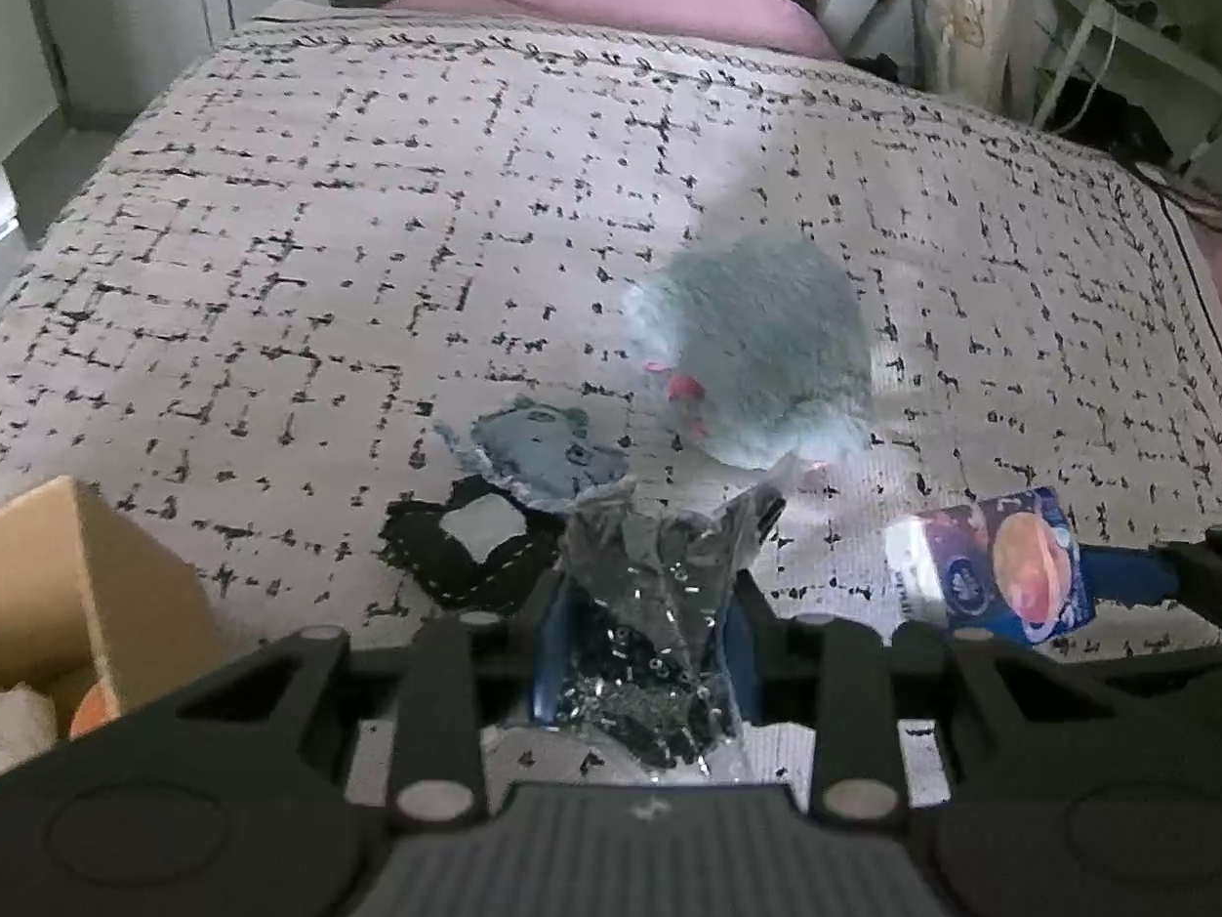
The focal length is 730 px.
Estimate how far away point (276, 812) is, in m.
0.053
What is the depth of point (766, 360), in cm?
24.0
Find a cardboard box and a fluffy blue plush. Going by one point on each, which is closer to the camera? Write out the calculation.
Cardboard box: at (53, 593), depth ≈ 16.1 cm
Fluffy blue plush: at (763, 320), depth ≈ 24.1 cm
Comparison: 16.1 < 24.1
Answer: cardboard box
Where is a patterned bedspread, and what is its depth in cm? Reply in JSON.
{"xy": [362, 231], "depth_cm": 33.4}
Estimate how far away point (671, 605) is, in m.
0.137
